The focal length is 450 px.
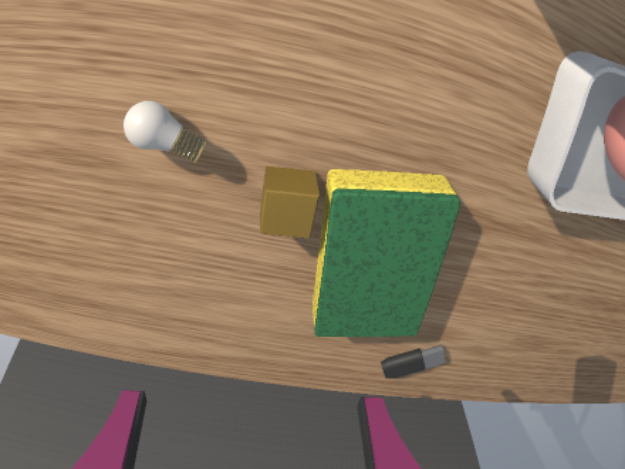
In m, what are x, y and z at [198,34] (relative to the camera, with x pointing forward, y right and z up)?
(0.191, -0.051, 0.093)

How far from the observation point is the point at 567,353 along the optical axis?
14.31 inches

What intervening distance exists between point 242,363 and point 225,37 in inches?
9.22

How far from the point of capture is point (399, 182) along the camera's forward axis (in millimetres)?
232

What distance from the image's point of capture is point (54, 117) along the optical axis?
205 mm

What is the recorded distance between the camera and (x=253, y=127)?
0.22 m

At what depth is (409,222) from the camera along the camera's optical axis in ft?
0.76

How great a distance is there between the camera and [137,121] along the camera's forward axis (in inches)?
7.52

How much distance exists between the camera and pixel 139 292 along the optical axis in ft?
0.92

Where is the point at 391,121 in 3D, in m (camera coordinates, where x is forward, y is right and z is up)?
(0.226, 0.041, 0.058)

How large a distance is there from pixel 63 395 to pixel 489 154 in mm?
697

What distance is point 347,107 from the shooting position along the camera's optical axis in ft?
0.72
